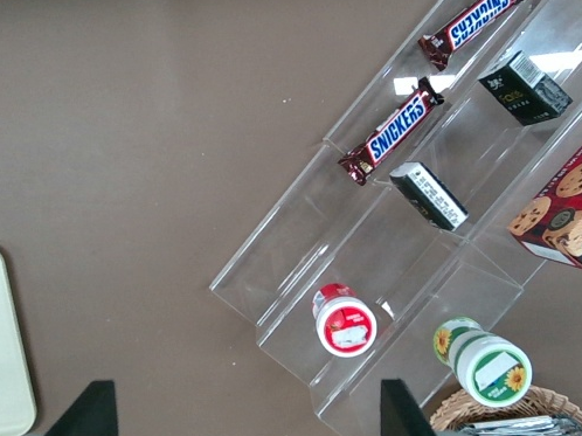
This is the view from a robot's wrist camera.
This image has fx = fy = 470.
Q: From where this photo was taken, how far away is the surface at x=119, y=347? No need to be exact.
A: Estimated at 586 millimetres.
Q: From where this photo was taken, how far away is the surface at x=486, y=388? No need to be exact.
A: Estimated at 372 millimetres.
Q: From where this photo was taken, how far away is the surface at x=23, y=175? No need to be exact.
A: Estimated at 563 millimetres.
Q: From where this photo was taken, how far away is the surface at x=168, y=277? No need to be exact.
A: Estimated at 584 millimetres.
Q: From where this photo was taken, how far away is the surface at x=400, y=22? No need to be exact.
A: Estimated at 579 millimetres.
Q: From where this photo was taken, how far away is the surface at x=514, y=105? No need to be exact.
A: Estimated at 470 millimetres.
